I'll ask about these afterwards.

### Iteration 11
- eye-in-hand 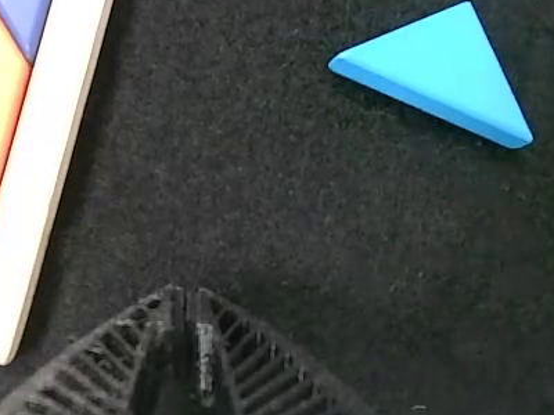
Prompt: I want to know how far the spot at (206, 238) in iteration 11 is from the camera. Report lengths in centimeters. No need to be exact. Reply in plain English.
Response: Looking through the camera, the spot at (206, 238) in iteration 11 is about 13 centimetres away.


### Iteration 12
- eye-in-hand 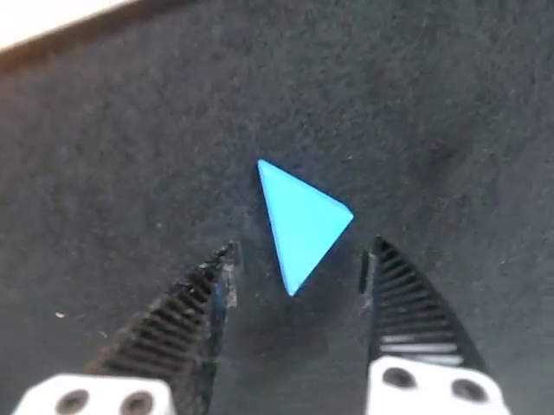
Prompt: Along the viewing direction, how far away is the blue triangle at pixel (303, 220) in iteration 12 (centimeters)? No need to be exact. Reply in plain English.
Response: The camera's distance to the blue triangle at pixel (303, 220) in iteration 12 comes out to 12 centimetres.

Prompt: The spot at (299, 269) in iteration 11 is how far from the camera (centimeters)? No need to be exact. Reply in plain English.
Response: The estimated depth of the spot at (299, 269) in iteration 11 from the camera is 14 centimetres.

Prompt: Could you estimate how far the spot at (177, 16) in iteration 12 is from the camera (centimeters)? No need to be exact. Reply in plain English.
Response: In camera coordinates, the spot at (177, 16) in iteration 12 has a depth of 10 centimetres.

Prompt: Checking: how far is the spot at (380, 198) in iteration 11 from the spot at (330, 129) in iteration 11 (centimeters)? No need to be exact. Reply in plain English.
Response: As the crow flies, the spot at (380, 198) in iteration 11 to the spot at (330, 129) in iteration 11 is 2 centimetres.

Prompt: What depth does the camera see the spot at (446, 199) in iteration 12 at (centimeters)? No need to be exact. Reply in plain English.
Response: The spot at (446, 199) in iteration 12 is at a depth of 14 centimetres.

